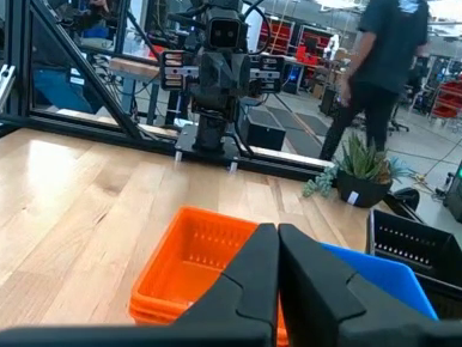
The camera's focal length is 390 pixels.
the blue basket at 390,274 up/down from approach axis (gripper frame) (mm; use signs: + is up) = -153
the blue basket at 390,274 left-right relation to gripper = right
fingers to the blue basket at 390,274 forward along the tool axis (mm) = 209
